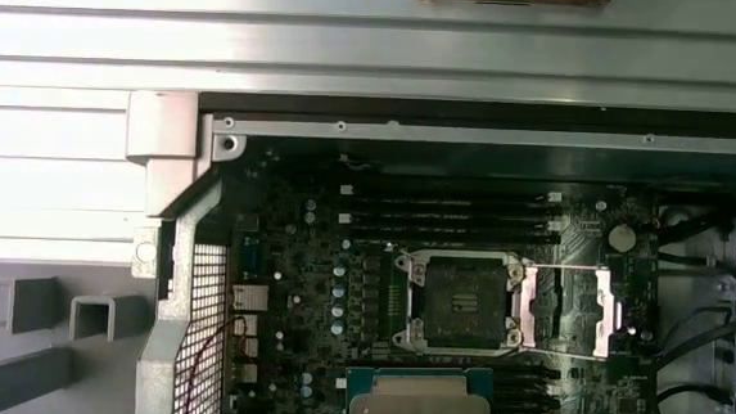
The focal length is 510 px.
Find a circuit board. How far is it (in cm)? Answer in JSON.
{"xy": [329, 243], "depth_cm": 37.1}
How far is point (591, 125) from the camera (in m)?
0.226
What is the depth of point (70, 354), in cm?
38.1
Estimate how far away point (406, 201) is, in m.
0.373
